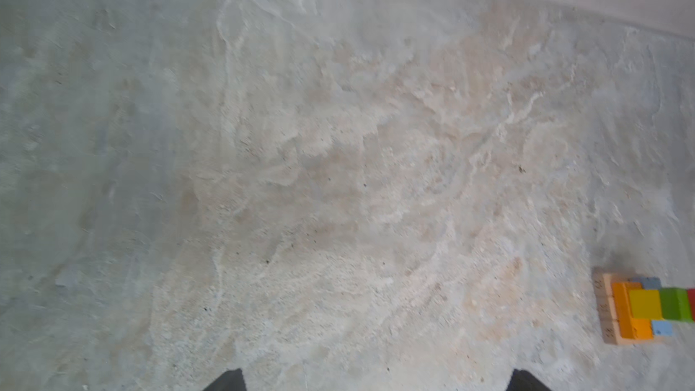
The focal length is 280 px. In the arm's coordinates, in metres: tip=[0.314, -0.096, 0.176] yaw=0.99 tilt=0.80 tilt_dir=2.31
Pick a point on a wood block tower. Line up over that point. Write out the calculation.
Wood block tower: at (683, 305)
Going straight down, the gripper lands at: (326, 344)
Error right in the picture ≈ 0.342 m
Error up in the picture ≈ 0.029 m
Picture right, in the arm's axes = (cos(yaw), sin(yaw)) = (cos(0.99), sin(0.99)) = (0.549, 0.836)
Picture up, in the arm's axes = (-sin(yaw), cos(yaw)) = (-0.836, 0.549)
Move = error right * picture right + error up * picture up = 0.342 * (0.549, 0.836) + 0.029 * (-0.836, 0.549) = (0.164, 0.302) m
Goal = tip + move = (0.314, -0.096) + (0.164, 0.302) = (0.478, 0.206) m
Distance to move = sqrt(0.164^2 + 0.302^2) = 0.344 m
Lined up before the move (within 0.02 m)? 0.344 >= 0.02, so no
